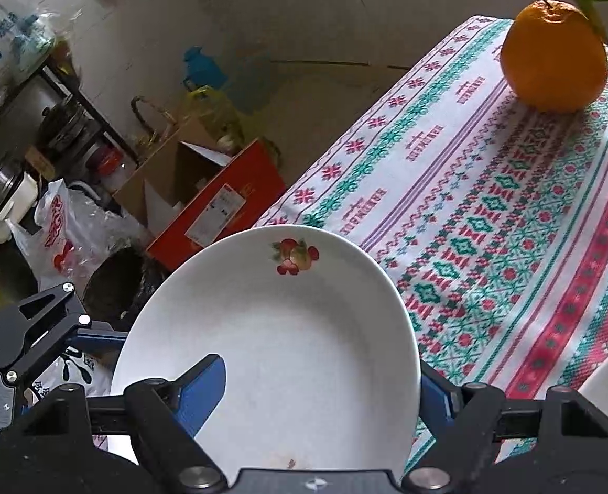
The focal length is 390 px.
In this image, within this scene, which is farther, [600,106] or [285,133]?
[285,133]

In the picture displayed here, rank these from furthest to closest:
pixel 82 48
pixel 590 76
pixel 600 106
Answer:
pixel 82 48 → pixel 600 106 → pixel 590 76

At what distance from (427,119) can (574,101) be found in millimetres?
111

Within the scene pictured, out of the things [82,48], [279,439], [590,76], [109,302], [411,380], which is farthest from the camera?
[82,48]

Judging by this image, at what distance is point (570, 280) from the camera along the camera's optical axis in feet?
0.541

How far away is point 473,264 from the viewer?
19.6 cm

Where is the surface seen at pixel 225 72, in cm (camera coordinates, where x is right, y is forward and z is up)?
(-34.8, 158.7, 77.8)

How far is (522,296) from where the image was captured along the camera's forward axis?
0.173m

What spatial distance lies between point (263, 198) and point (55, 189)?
0.615m

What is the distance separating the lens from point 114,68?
1344 millimetres

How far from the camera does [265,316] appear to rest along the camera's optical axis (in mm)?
195

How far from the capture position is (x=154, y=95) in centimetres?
149.2

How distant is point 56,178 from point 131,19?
725 mm

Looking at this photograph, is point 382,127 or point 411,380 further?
point 382,127

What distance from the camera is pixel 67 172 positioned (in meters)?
1.199

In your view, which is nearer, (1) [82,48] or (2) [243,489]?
(2) [243,489]

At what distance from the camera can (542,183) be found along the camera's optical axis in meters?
0.201

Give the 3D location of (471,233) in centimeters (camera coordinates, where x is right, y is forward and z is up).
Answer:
(9.4, 20.7, 0.9)

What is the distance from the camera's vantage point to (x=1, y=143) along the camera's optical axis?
112.0 centimetres

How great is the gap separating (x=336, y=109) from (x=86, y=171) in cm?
97.4

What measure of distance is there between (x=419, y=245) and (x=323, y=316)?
0.251 ft

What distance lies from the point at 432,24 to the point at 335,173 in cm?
91.9

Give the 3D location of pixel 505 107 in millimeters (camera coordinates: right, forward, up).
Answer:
(148, 249, 106)
